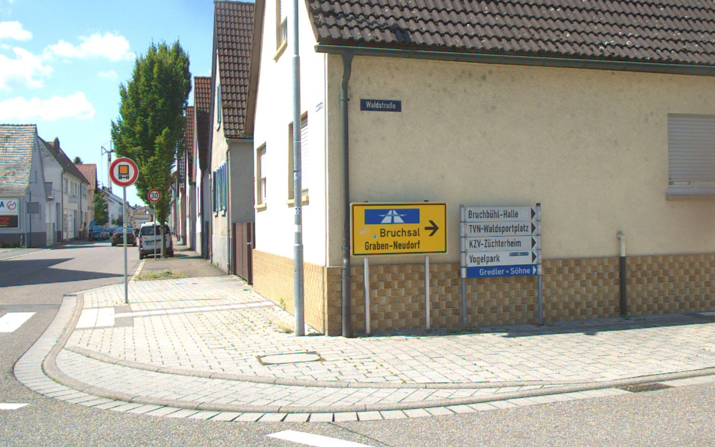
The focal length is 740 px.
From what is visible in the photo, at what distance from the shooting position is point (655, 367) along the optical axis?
7.98 metres

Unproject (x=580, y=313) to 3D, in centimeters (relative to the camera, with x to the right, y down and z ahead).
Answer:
(340, 131, 1116)

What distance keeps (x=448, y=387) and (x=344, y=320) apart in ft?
9.97

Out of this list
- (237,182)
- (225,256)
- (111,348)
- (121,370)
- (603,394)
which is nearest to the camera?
(603,394)

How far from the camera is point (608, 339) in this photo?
963cm

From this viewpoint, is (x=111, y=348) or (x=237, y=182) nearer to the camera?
(x=111, y=348)

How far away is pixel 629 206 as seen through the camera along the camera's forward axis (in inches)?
452

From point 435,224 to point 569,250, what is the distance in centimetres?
235

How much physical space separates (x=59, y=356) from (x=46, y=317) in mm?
4916

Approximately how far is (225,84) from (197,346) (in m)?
16.3

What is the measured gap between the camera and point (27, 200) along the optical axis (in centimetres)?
5756

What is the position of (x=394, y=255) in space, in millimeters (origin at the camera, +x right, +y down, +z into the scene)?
(509, 414, 10149)

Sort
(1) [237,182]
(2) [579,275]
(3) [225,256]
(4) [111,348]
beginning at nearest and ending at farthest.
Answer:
(4) [111,348] < (2) [579,275] < (1) [237,182] < (3) [225,256]

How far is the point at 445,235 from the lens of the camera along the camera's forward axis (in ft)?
33.9

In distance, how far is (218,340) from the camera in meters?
10.2

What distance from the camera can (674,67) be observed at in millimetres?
11294

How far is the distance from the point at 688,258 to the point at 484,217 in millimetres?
3691

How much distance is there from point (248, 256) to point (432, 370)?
39.6 ft

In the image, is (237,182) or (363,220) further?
(237,182)

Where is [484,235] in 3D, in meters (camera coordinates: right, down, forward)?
(1.84, 0.17, 10.61)

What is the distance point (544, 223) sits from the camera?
11.0 meters

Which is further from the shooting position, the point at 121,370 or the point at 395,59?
the point at 395,59

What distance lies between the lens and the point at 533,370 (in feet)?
25.9
